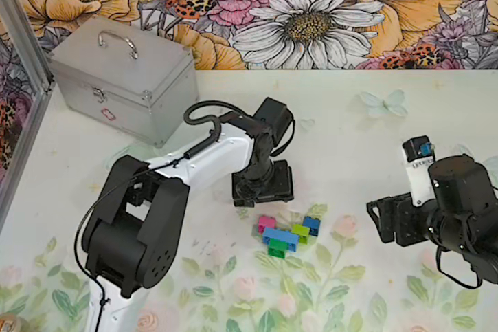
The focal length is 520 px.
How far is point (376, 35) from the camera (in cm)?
119.2
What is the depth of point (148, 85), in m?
1.02
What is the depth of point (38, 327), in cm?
86.4
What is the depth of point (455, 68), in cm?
127.1
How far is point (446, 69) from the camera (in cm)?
127.1
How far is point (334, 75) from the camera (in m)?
1.27
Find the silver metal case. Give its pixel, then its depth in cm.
(133, 79), 102.4 cm
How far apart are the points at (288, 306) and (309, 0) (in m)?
0.62
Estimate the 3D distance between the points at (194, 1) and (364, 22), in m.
0.38
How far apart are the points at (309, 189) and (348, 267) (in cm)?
17.6
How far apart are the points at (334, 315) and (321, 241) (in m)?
0.14
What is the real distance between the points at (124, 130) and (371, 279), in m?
0.59
